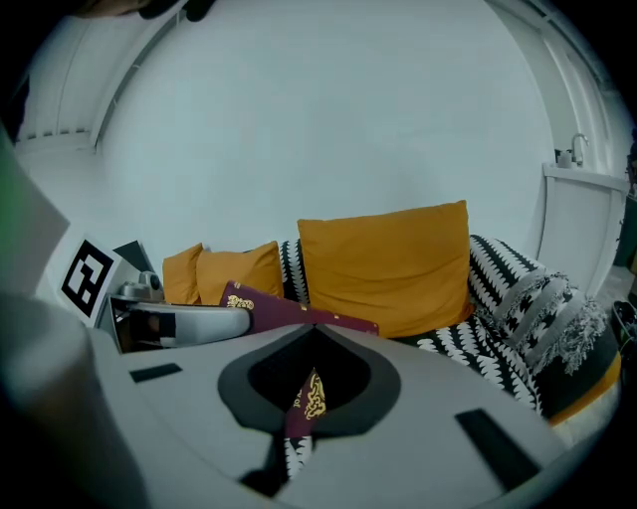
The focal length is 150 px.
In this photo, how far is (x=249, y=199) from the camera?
591 mm

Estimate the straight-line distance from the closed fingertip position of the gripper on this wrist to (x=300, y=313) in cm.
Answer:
5.6

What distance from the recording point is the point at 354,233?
39.1cm

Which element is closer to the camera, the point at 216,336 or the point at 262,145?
the point at 216,336

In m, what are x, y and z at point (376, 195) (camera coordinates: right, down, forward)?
(0.227, -0.209, 0.507)

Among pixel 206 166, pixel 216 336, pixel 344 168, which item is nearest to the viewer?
pixel 216 336

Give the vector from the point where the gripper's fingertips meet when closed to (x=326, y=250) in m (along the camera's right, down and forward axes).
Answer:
(0.040, -0.059, 0.301)

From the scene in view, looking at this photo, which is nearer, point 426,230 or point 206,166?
point 426,230

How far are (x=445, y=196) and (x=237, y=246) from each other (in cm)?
93.7

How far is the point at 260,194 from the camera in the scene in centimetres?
57.7

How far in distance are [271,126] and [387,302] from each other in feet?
2.375

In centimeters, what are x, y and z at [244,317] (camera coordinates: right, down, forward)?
(-6.3, 5.8, 12.0)

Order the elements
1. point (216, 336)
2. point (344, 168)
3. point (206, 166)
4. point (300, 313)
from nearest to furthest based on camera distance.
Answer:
point (216, 336)
point (300, 313)
point (344, 168)
point (206, 166)

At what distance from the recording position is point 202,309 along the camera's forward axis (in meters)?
0.101

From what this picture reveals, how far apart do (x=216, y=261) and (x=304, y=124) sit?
0.612m

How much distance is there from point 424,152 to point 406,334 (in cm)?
61.3

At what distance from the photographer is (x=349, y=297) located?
39.0cm

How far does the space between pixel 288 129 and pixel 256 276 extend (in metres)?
0.537

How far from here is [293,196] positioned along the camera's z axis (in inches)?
22.06

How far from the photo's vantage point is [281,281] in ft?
1.490

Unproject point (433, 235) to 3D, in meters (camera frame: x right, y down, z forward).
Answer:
(0.319, -0.046, 0.340)

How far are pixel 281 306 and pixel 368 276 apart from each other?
0.284 meters

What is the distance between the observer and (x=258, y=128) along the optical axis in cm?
47.4

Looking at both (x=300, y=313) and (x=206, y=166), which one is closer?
(x=300, y=313)

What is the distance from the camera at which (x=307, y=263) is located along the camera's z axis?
447 millimetres

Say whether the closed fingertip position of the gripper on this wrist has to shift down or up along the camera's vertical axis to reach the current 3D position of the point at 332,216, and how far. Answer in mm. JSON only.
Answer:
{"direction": "up", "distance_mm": 192}

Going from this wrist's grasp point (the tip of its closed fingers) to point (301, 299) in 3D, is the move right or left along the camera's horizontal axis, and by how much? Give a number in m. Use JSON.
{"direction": "left", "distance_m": 0.049}
